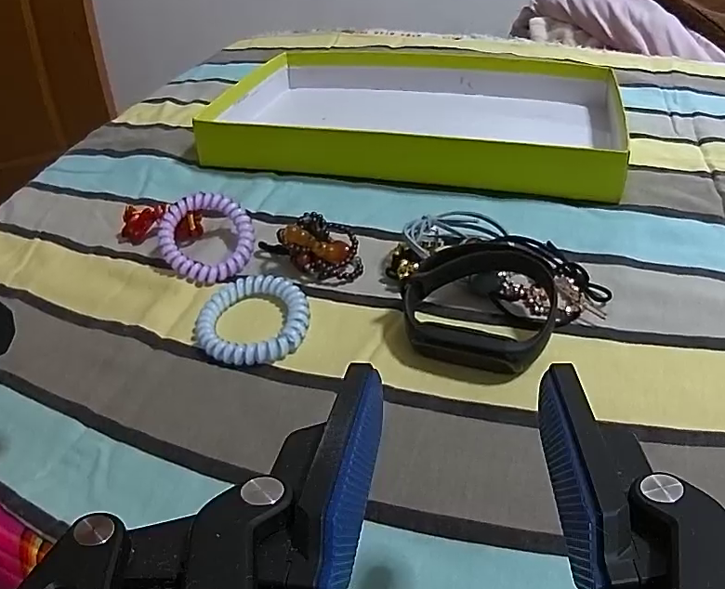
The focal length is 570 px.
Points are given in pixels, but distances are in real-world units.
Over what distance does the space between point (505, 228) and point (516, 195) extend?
35mm

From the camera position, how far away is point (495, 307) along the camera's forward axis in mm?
255

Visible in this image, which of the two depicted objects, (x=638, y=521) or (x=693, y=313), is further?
(x=693, y=313)

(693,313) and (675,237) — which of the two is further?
(675,237)

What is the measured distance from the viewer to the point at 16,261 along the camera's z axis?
12.59 inches

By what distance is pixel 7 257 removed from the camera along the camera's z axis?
324 mm

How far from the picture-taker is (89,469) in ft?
0.667

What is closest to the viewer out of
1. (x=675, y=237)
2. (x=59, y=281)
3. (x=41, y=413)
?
(x=41, y=413)

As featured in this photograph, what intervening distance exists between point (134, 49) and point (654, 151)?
4.590 ft

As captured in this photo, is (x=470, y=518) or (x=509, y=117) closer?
(x=470, y=518)

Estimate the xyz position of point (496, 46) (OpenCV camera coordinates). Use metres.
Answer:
(0.132, -0.251, 0.530)

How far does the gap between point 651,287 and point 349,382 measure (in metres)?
0.196

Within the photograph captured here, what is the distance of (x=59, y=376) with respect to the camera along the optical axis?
0.798 feet

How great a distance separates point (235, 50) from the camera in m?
0.602

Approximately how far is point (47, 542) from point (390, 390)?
0.151 metres

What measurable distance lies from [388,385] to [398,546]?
7.1 centimetres

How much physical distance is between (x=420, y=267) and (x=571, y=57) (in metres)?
0.377

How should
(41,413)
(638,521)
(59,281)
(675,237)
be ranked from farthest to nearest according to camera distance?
(59,281) > (675,237) > (41,413) > (638,521)

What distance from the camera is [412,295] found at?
0.244m

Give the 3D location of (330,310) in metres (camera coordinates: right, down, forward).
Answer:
(-0.015, 0.008, 0.265)

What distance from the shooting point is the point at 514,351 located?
21.5 centimetres

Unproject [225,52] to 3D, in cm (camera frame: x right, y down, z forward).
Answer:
(-16.4, -26.8, 59.8)

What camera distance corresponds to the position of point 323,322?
10.21 inches
